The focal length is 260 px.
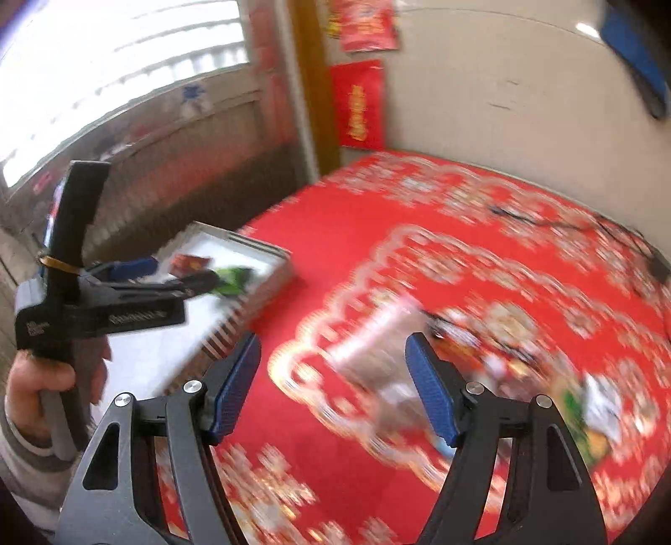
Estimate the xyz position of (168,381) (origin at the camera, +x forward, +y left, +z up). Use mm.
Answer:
(189, 151, -99)

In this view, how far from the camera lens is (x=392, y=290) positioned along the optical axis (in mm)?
280

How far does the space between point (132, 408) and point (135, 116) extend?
53.2 centimetres

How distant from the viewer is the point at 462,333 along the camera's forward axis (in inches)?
8.68

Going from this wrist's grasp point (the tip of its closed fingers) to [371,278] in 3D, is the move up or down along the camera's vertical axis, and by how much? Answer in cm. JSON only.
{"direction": "up", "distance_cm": 3.1}

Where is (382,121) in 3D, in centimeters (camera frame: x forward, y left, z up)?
(56.9, -13.0, 39.0)

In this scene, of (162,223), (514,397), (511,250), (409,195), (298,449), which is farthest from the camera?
(162,223)

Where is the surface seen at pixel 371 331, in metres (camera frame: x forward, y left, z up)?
(0.215, -0.034, -0.049)

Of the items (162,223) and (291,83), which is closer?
(162,223)

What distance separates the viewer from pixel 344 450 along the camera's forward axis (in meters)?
0.17

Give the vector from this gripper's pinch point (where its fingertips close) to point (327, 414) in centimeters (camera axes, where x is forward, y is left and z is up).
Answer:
(6.5, 0.5, -8.1)

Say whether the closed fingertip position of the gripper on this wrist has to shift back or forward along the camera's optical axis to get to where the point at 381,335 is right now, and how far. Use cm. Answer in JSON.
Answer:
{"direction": "forward", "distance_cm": 7.5}

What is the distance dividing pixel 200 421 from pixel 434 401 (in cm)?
7.7

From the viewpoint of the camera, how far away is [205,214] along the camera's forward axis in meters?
0.55

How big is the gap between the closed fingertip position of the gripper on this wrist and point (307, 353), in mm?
119

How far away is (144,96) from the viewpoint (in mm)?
309

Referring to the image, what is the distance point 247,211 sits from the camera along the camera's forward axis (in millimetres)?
642

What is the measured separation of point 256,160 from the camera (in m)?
0.60

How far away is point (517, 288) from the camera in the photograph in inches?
9.87

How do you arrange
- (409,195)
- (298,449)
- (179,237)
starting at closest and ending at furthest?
(298,449), (179,237), (409,195)

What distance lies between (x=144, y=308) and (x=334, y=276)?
8.67 inches

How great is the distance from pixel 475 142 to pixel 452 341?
503 millimetres

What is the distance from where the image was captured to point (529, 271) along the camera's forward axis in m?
0.27

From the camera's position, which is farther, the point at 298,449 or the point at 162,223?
the point at 162,223

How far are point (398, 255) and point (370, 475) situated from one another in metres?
0.25

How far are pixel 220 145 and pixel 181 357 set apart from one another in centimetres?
47.7

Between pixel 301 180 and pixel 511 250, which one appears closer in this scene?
pixel 511 250
